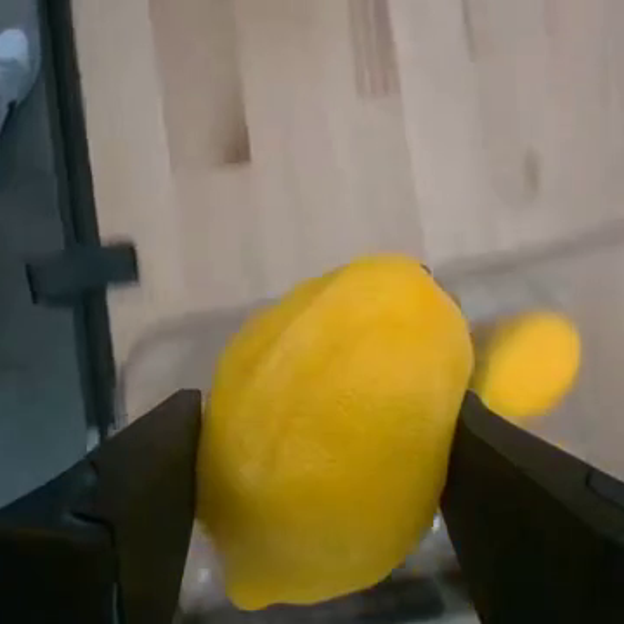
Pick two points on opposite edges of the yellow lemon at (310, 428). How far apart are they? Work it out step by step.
True size ≈ 4.1 cm
Opposite edges: (206, 403), (447, 462)
Apparent size = √((447 − 206)² + (462 − 403)²) = 248 px
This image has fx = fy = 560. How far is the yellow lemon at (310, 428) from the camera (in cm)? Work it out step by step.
Depth = focal length × true size ÷ apparent size = 560 × 4.1 ÷ 248 = 9.3 cm
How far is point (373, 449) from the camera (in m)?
0.088
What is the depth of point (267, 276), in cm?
33.3
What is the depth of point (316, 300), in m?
0.095
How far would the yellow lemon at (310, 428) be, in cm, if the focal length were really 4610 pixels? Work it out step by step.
Depth = focal length × true size ÷ apparent size = 4610 × 4.1 ÷ 248 = 76.2 cm
